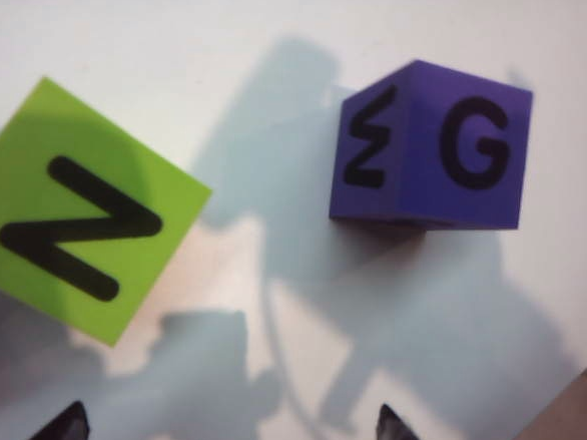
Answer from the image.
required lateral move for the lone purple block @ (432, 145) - right
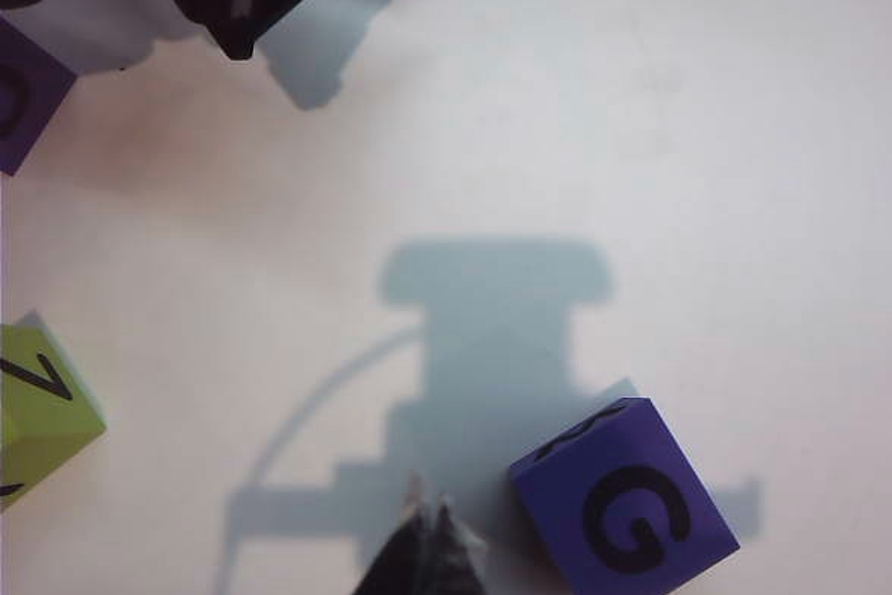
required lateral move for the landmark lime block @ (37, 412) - left
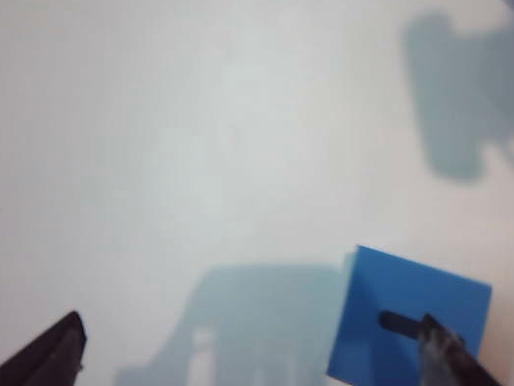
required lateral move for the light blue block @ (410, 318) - right
